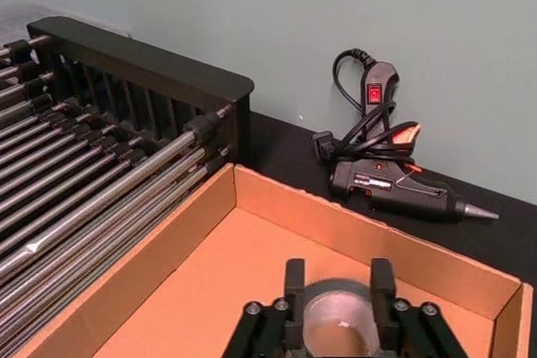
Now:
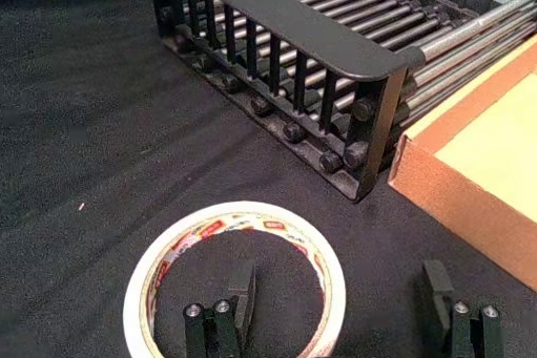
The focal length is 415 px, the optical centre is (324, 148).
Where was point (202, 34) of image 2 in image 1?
out of view
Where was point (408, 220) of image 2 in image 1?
out of view
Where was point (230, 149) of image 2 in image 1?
out of view
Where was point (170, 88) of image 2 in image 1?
out of view
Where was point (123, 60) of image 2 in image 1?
out of view
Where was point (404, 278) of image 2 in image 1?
out of view
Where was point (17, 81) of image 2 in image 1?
out of view
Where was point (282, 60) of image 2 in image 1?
out of view
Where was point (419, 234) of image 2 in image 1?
out of view
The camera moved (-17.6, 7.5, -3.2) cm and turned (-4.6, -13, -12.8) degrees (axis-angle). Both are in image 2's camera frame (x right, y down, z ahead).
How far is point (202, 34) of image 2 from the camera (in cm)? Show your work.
In image 1: out of view, so can't triangulate
Estimated depth ≈ 32.0 cm
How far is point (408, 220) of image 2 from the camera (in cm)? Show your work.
In image 1: out of view, so can't triangulate
Estimated depth ≈ 22.4 cm
